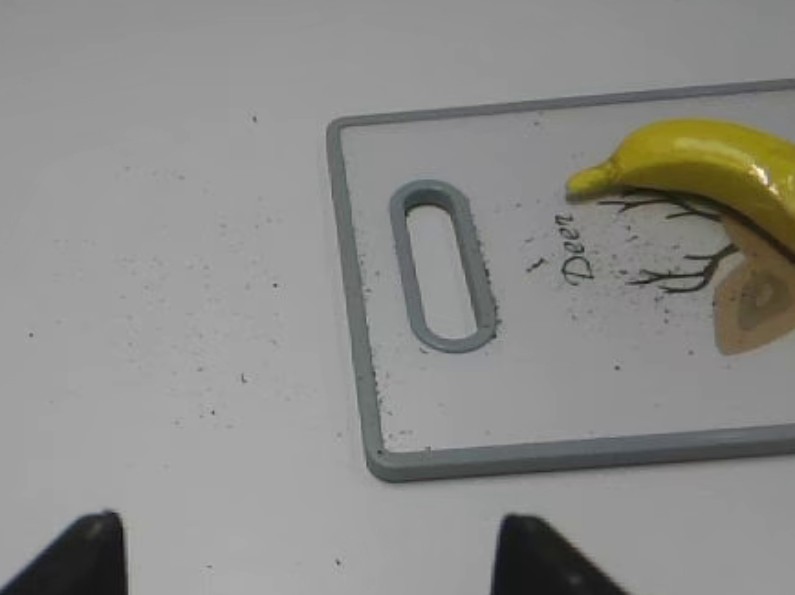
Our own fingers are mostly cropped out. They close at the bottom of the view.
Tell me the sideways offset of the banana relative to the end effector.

20.6 centimetres to the right

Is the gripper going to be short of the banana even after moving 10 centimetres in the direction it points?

yep

